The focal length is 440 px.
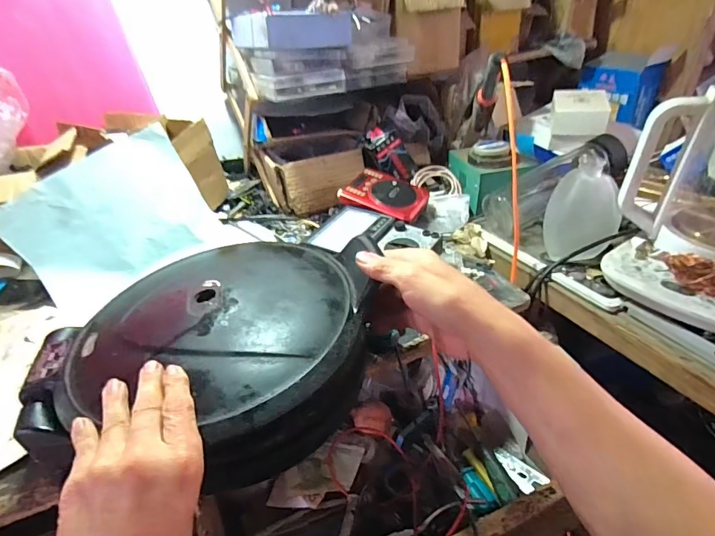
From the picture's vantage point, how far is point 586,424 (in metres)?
0.302

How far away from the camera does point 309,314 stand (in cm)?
38.5

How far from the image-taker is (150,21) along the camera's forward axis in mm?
834

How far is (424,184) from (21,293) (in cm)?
66.2

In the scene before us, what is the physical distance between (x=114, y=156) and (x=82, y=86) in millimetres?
333

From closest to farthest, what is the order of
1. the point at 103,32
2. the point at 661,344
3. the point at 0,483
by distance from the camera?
the point at 0,483 < the point at 661,344 < the point at 103,32

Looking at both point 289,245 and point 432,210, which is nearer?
point 289,245

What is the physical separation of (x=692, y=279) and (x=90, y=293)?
0.751 metres

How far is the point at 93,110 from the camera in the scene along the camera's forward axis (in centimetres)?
84.4

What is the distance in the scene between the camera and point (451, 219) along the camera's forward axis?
2.213 feet

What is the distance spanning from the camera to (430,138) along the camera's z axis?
2.754 ft

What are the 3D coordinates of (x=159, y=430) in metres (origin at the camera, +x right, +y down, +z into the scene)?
(-0.128, 0.106, 0.281)

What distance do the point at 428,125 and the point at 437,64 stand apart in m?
0.101

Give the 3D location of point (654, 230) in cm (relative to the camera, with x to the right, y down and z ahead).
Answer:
(35.7, -4.5, 53.7)

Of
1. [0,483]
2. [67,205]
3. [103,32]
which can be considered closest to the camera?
[0,483]

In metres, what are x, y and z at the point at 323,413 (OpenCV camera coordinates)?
(-0.028, 0.117, 0.348)

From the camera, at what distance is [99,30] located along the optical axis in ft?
2.641

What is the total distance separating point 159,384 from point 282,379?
89 mm

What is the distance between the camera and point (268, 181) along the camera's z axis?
31.61 inches

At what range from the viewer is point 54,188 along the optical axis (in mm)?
595

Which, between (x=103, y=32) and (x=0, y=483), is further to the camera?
(x=103, y=32)

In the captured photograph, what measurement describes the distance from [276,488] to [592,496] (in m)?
0.346

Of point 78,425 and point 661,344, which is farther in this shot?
point 661,344
